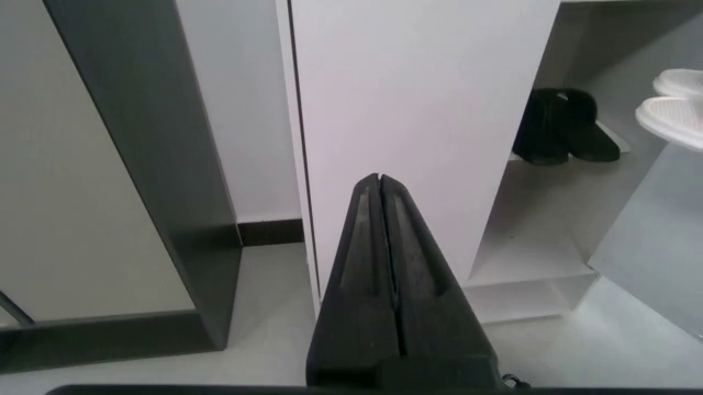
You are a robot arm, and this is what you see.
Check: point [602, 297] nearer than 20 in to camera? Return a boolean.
false
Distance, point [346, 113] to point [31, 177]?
12.4 in
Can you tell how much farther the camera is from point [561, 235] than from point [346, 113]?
10.3 in
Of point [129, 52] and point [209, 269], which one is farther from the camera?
point [209, 269]
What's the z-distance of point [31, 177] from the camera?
13.8 in
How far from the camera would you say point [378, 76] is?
12.7 in
